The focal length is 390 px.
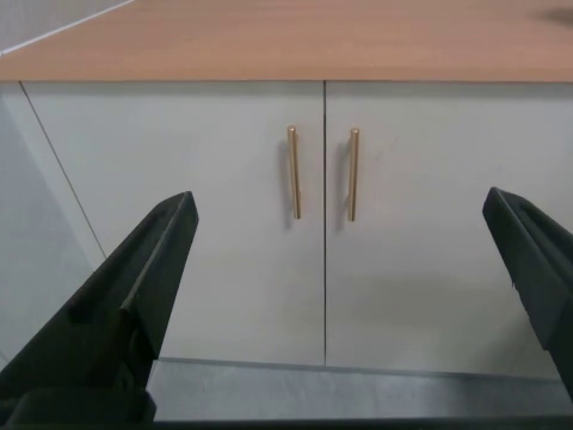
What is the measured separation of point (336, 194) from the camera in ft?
1.872

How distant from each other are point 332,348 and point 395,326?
14.9cm

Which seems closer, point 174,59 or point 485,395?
point 174,59

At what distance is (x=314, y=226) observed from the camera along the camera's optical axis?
2.011 ft

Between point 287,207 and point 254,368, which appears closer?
point 287,207

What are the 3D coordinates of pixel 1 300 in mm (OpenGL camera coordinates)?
(-402, -121, -569)

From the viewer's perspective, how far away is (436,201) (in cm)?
55.7

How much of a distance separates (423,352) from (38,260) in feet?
2.388

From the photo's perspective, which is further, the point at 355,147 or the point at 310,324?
the point at 310,324

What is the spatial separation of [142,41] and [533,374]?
3.225ft

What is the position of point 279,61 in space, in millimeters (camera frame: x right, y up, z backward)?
(-8, 183, -466)

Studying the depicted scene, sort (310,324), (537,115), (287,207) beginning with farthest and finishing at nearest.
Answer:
(310,324), (287,207), (537,115)

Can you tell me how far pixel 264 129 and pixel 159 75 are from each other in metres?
0.141

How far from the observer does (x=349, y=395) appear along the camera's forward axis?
0.904 meters

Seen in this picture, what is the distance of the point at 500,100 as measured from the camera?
0.454 metres

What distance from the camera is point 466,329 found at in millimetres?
733

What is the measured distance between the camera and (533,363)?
77.7 centimetres

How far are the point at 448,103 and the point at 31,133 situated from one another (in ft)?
1.878

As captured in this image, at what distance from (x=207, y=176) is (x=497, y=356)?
687mm

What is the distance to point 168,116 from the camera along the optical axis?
525 mm

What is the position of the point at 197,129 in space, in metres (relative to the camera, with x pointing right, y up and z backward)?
(-0.119, 0.115, -0.532)

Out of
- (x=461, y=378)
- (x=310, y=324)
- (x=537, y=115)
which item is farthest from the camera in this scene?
(x=461, y=378)

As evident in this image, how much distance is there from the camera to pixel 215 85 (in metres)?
0.489
